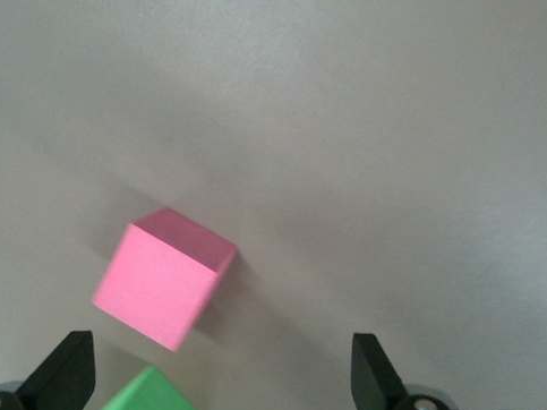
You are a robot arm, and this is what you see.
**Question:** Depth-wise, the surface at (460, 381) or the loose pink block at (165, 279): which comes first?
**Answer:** loose pink block at (165, 279)

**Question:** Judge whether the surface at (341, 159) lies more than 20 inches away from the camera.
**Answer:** no

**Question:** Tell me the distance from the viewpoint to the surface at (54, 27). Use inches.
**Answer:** 11.7

